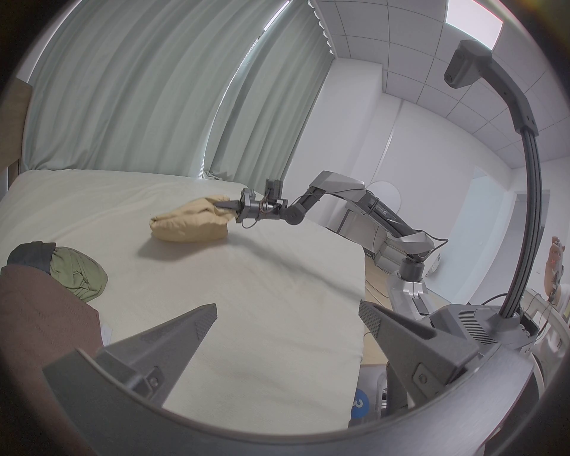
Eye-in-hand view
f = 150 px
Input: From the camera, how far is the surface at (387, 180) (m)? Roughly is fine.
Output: 2.30 metres
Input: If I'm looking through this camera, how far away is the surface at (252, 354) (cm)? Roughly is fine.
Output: 21 centimetres
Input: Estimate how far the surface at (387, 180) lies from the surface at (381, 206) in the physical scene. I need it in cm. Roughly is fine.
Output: 255 centimetres
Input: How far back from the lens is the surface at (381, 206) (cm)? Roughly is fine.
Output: 40 centimetres
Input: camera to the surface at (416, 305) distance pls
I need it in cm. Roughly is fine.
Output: 31 centimetres
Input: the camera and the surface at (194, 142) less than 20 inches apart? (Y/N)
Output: N
